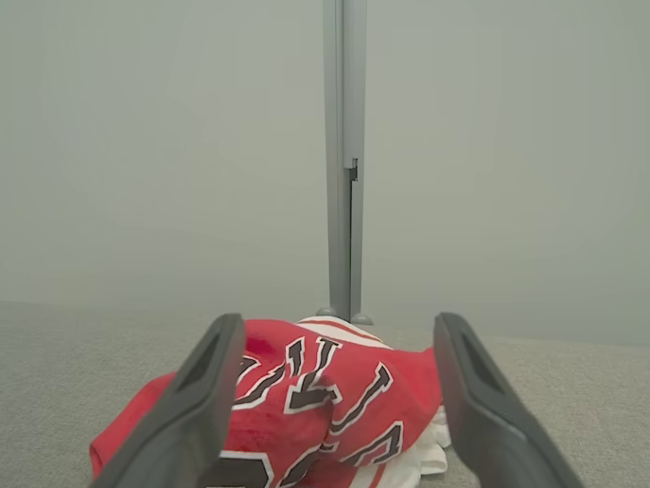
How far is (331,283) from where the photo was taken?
819mm

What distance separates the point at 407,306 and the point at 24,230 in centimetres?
76.7

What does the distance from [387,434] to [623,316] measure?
0.649m

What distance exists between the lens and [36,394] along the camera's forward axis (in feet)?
1.157

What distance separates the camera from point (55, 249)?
931mm

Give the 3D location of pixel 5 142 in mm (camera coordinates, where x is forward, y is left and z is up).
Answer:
(886, 598, 189)

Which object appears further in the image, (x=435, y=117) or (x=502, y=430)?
(x=435, y=117)

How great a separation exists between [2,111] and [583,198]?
3.274ft

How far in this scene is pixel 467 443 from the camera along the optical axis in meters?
0.079

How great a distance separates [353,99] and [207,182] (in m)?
0.286

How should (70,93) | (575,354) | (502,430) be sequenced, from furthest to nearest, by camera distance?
(70,93)
(575,354)
(502,430)

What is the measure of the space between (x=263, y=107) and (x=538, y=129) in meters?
0.413

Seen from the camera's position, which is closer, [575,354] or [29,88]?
[575,354]

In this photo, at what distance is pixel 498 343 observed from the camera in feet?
1.495

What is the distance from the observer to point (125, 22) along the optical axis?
77.1 cm

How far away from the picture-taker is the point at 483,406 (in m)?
0.075

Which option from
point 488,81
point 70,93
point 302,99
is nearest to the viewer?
point 488,81

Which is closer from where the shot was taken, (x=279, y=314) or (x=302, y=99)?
(x=302, y=99)

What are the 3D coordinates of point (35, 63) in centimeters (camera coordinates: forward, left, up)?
(82.7, 50.0, 31.1)

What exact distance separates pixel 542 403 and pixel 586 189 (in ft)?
1.440

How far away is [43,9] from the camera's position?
2.614ft

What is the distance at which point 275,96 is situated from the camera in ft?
2.464

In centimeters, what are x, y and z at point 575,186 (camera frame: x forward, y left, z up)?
(67.2, -36.1, 8.3)
